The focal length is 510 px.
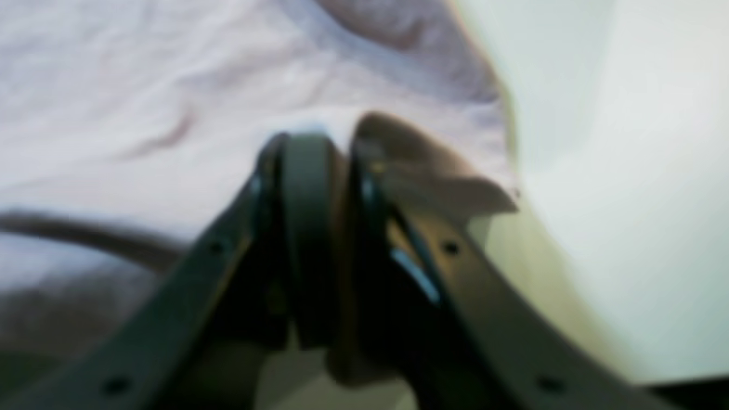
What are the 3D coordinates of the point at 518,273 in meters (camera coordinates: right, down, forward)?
(0.066, 0.029, 0.222)

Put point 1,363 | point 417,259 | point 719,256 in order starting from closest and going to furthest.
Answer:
point 417,259, point 1,363, point 719,256

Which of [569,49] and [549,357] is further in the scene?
[569,49]

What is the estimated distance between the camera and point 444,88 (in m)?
0.239

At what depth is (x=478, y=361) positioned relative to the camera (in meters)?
0.062

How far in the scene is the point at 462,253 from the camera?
8.2 cm

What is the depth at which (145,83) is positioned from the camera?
23.6 cm

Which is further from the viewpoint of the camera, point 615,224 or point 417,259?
point 615,224

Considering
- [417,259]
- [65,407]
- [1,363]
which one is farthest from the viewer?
[1,363]

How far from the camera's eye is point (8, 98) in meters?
0.229

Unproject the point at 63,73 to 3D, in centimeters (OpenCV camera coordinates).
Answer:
(-14.4, -6.3, 23.7)

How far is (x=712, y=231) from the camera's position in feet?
0.786

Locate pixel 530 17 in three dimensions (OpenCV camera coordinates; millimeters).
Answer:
(89, -101, 278)

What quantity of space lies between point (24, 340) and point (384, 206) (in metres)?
0.162

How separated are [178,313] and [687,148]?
10.40 inches

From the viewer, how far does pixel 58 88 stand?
0.766ft

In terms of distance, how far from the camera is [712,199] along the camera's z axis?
246 millimetres

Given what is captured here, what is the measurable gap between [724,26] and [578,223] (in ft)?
0.510

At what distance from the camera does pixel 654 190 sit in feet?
0.803

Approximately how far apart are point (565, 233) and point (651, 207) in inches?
1.78

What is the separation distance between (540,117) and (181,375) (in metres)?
0.232

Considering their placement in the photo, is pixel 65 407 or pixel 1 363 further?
pixel 1 363

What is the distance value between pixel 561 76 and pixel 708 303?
0.125 meters
